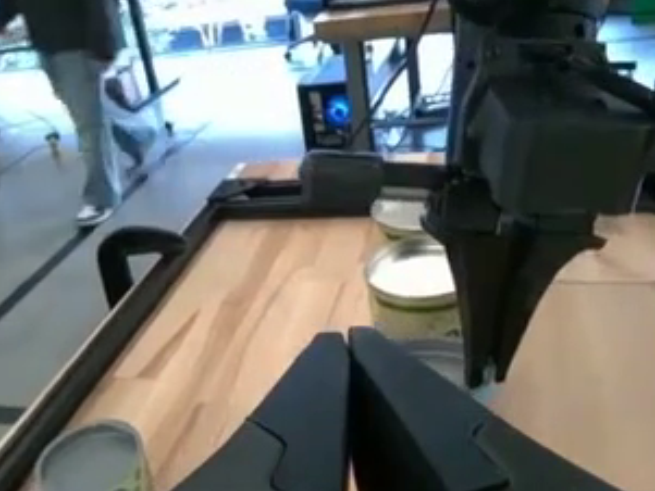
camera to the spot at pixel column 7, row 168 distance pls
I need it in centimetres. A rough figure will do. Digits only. 363
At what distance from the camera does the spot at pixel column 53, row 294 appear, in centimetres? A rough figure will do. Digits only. 238
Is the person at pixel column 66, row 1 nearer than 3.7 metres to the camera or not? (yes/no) yes
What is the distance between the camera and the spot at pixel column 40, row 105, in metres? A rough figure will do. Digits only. 4.38
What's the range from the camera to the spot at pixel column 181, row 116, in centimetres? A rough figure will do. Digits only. 403
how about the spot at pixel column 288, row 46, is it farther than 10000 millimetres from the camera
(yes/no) no
